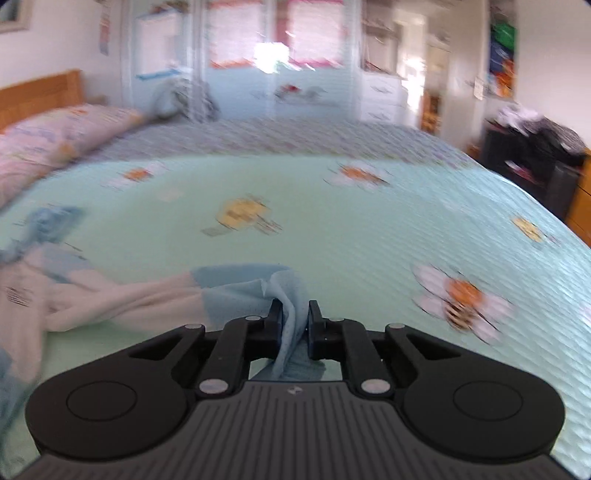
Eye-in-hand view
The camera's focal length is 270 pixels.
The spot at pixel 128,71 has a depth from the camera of 1.8 m.
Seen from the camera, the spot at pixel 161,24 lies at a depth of 1.6 m.
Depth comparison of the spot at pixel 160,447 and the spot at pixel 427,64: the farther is the spot at pixel 427,64.
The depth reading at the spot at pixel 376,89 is 2.0 m.
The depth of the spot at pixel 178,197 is 0.6 m.
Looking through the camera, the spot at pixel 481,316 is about 0.3 m away.
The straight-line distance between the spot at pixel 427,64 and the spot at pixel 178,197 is 3.1 m.
